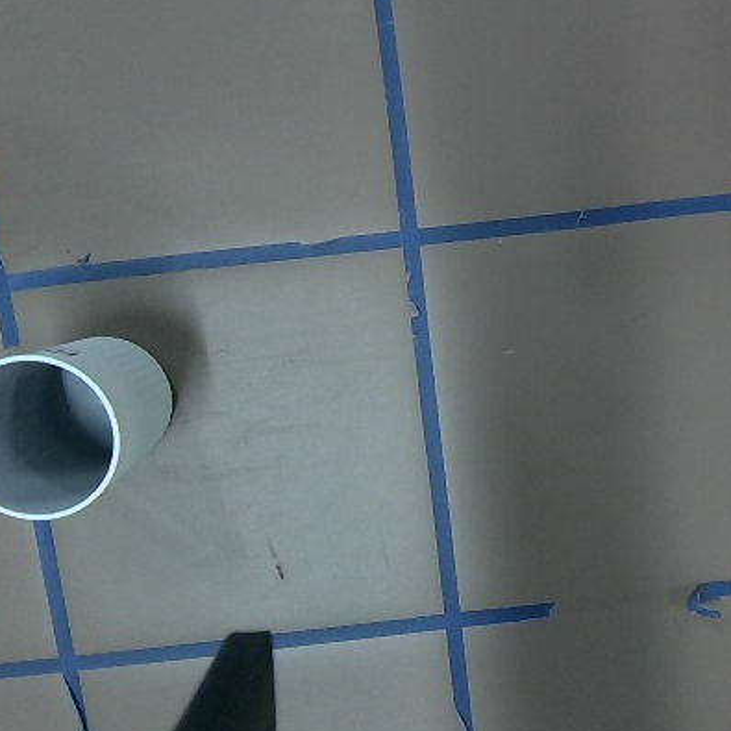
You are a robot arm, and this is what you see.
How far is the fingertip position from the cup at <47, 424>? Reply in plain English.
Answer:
Distance is 427 mm.
